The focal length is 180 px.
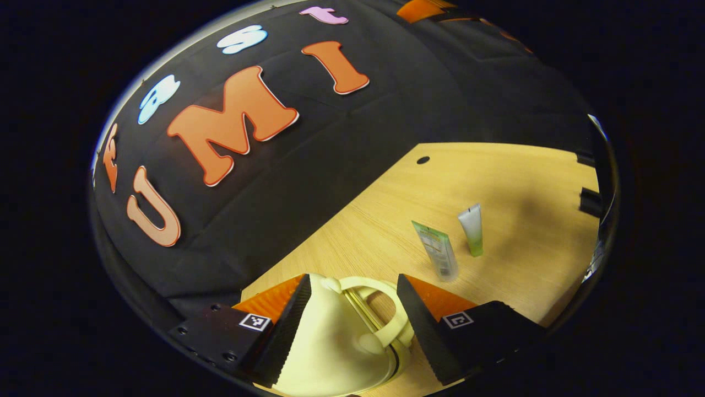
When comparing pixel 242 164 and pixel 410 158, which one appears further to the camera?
pixel 410 158

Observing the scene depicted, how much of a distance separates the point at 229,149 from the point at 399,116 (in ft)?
2.066

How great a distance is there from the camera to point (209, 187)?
432 mm

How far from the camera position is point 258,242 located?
577 millimetres

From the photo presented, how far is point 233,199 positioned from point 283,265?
13.15 inches

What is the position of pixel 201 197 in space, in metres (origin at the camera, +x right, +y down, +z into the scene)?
(-0.502, -0.017, 0.429)

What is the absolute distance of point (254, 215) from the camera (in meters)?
0.537

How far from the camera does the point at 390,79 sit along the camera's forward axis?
52.6 cm

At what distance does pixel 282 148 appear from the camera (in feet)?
1.632

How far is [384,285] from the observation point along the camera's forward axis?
9.68 inches

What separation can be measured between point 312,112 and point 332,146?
0.495 ft

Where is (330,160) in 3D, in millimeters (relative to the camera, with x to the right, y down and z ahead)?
(-73, -159, 576)

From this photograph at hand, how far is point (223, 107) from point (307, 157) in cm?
35.5

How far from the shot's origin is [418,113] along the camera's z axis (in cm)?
64.1

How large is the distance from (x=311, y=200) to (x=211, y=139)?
0.423 metres

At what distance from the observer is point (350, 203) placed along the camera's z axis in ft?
2.200

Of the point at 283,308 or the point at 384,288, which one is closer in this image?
the point at 283,308

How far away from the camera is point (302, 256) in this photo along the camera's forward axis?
588mm

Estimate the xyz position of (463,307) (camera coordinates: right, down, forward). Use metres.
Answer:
(0.066, 0.071, 0.070)

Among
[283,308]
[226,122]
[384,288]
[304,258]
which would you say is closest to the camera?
[283,308]

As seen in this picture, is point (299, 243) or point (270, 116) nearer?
point (270, 116)

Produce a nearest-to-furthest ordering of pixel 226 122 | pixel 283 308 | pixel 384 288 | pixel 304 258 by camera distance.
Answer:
pixel 283 308
pixel 384 288
pixel 226 122
pixel 304 258

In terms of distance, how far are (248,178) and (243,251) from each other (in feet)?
1.044
